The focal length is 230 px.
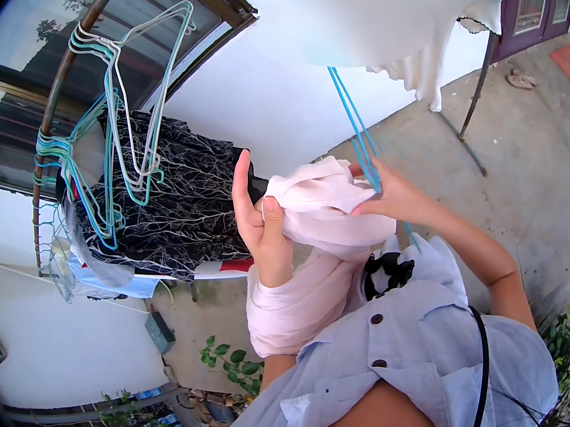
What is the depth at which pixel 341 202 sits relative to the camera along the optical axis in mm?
240

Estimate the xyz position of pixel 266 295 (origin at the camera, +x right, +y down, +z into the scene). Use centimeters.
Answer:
(-2.4, 10.8, 28.8)

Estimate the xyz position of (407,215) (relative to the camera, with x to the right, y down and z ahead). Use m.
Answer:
(0.157, 0.003, 0.266)

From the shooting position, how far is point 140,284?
0.661 metres

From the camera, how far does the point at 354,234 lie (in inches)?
13.74

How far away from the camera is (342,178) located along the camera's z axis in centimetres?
23.9

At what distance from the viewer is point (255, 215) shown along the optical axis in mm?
231

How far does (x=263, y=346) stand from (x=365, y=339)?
183 mm

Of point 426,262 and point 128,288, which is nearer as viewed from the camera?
point 426,262

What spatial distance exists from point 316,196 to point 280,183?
1.39 inches

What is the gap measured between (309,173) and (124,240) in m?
0.403

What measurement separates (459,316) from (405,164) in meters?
1.313

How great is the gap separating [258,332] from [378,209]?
0.256 metres

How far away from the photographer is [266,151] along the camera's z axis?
42.35 inches

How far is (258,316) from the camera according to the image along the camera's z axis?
31.2 centimetres

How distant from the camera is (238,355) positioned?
85.5 cm

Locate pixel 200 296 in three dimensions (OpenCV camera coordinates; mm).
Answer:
(-796, 779, 1967)

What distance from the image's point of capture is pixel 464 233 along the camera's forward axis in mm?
245

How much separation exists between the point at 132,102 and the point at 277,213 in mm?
1148
